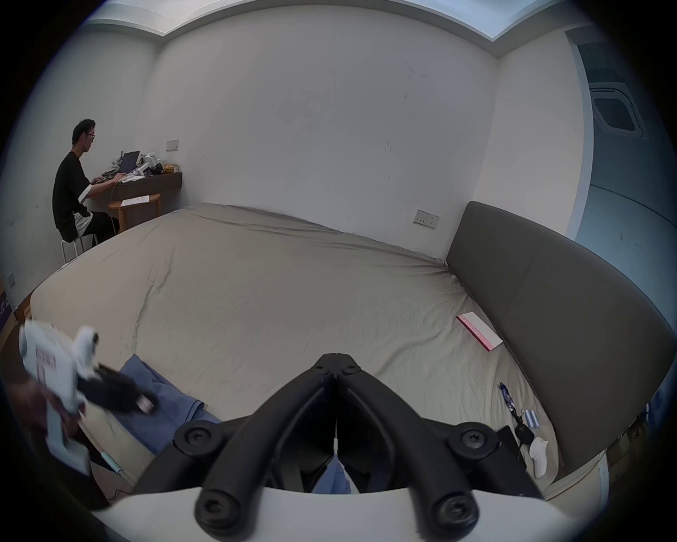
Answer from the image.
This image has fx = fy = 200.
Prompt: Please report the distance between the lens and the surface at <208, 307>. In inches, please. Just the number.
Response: 19.3

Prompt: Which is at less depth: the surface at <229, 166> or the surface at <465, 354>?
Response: surface at <465, 354>

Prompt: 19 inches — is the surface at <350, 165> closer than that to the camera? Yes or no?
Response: No

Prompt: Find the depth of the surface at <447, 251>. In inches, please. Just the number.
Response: 54.1

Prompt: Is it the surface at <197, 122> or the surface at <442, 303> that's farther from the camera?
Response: surface at <197, 122>

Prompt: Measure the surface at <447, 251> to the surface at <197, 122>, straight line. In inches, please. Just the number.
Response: 88.6

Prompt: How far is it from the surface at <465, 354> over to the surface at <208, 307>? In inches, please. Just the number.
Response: 32.7

